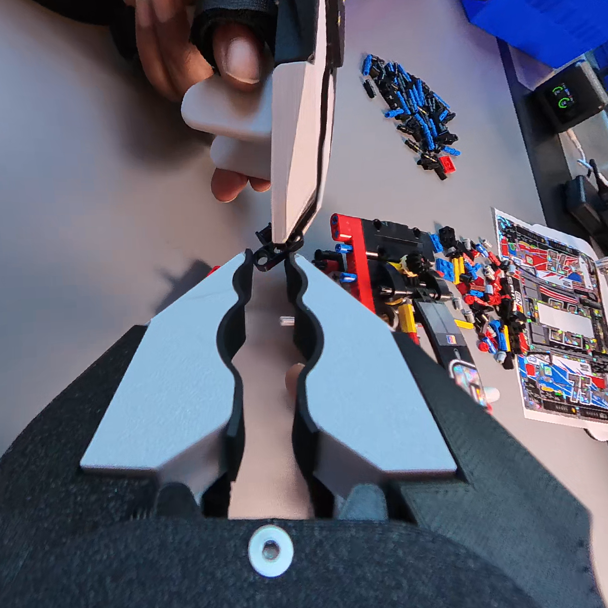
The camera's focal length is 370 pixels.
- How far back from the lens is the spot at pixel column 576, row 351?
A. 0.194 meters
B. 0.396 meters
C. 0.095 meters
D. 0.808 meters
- B. 0.396 meters
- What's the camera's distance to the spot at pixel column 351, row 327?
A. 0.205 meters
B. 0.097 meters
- B. 0.097 meters
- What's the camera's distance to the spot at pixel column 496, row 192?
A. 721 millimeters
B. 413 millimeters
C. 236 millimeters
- B. 413 millimeters
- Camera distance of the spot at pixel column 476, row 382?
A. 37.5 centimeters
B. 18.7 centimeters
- B. 18.7 centimeters
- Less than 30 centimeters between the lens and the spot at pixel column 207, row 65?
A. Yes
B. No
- A. Yes
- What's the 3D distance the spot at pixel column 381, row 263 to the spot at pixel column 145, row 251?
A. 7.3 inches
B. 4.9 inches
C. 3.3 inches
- B. 4.9 inches
